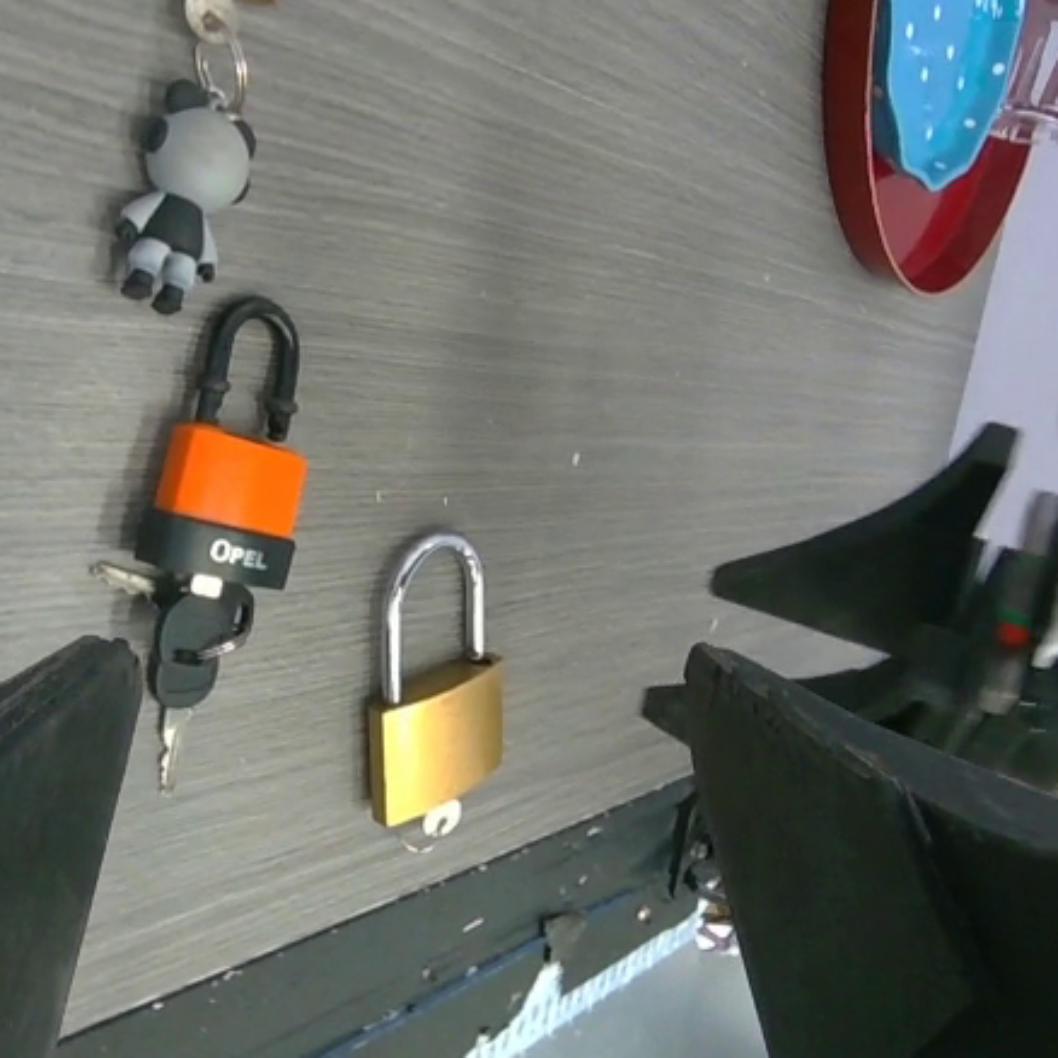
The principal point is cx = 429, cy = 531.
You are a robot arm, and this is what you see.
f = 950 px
**Question:** where is the panda keychain relative to the camera? answer as x, y, z in centimetres, using x right, y up, z forward.
**Answer:** [-6.0, 10.0, 24.5]

